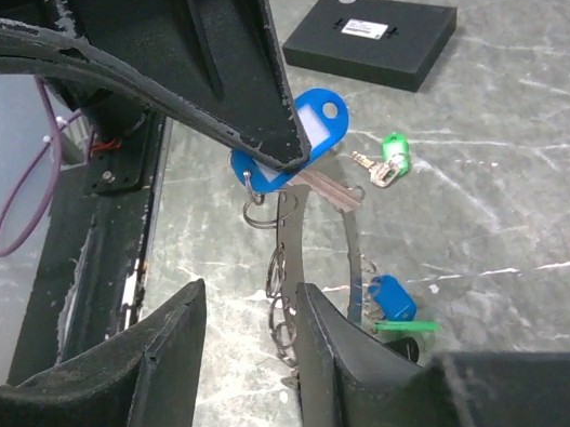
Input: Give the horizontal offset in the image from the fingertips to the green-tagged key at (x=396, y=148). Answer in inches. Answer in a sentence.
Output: For the fingers to line up with the green-tagged key at (x=396, y=148), the hand should shift 5 inches to the right.
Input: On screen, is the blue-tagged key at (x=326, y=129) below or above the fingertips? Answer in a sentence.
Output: In the picture, the blue-tagged key at (x=326, y=129) is above the fingertips.
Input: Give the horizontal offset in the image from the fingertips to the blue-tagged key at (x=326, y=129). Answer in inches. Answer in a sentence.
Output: For the fingers to line up with the blue-tagged key at (x=326, y=129), the hand should shift 1 inch to the right.
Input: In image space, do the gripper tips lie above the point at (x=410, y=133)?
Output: No.
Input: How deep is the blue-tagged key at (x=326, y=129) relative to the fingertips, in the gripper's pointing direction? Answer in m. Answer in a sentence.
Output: Along the tool axis, the blue-tagged key at (x=326, y=129) sits beyond the tool tip by 0.06 meters.
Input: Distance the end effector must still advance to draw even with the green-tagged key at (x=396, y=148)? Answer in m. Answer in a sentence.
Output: Measured along the approach axis, the fingertips are short of the green-tagged key at (x=396, y=148) by 0.26 meters.
